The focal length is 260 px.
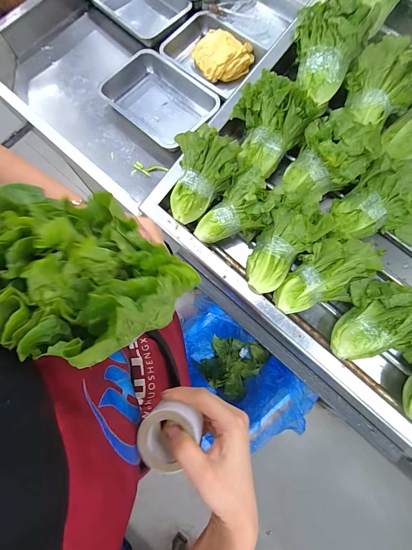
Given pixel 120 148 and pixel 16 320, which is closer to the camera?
pixel 16 320

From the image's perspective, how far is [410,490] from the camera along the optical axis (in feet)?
3.540

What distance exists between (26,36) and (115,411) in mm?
1188

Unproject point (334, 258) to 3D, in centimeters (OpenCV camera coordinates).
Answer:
(23.1, -2.8, 45.6)

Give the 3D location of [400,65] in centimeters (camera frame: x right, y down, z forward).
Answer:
(35.4, -37.8, 48.1)

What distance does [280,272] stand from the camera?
1.582 feet

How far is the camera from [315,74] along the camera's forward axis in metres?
0.535

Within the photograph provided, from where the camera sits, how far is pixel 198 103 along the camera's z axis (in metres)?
0.791

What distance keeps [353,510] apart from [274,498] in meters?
0.355

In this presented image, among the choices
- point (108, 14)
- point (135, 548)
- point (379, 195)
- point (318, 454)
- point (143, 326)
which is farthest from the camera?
point (318, 454)

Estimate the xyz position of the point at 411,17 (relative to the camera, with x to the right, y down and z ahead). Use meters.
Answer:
(0.480, -0.595, 0.623)

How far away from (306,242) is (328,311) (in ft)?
0.569

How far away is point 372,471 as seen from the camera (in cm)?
113.1

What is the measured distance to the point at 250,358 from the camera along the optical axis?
117.9 cm

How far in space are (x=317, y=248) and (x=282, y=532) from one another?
1403 millimetres

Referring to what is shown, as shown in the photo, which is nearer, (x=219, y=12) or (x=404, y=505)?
(x=219, y=12)

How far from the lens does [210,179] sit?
0.536 meters

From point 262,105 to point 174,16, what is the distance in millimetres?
602

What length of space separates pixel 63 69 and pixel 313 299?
103.6 cm

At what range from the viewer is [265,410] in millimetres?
904

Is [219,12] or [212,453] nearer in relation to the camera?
[212,453]

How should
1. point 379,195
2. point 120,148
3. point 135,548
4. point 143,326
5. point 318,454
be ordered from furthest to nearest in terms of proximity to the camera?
point 318,454 → point 135,548 → point 120,148 → point 379,195 → point 143,326

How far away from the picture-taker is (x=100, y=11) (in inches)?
34.03
